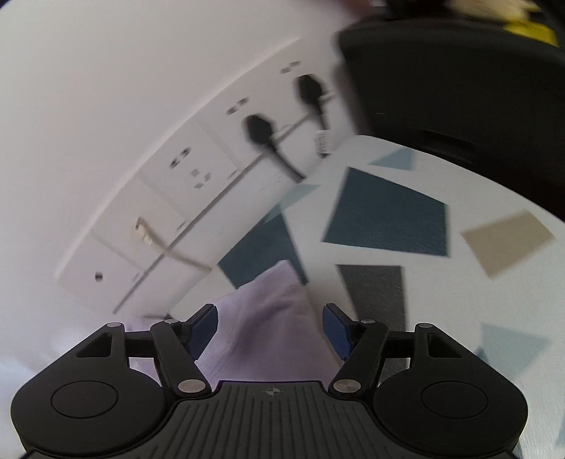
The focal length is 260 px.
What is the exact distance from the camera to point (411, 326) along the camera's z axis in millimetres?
164

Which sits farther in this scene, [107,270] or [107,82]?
[107,270]

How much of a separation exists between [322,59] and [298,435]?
0.338 metres

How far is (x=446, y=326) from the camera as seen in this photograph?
14.9 cm

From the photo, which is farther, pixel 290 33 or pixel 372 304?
pixel 290 33

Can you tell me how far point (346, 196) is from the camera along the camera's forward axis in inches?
10.55

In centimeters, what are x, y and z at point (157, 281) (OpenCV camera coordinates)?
(-13.4, 4.4, 30.0)

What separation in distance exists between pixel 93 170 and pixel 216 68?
0.157 m

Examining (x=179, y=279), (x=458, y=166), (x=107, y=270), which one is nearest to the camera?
(x=458, y=166)

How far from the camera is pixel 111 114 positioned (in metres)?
0.197

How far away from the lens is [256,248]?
296mm

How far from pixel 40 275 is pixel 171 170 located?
0.661 ft

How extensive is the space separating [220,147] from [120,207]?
120 mm

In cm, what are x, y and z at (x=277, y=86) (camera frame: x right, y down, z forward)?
(0.8, -17.2, 25.2)

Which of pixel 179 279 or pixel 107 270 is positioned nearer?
pixel 107 270

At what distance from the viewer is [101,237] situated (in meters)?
0.244

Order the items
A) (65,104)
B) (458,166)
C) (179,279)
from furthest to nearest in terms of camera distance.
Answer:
(179,279), (458,166), (65,104)

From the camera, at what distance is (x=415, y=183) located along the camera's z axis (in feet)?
0.746

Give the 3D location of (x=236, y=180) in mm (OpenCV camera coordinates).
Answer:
(-36, -71, 286)

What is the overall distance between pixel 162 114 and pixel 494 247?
31.2 cm

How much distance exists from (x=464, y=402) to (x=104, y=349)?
103 mm

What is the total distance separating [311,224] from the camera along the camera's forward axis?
0.891ft

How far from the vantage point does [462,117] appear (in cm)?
18.2
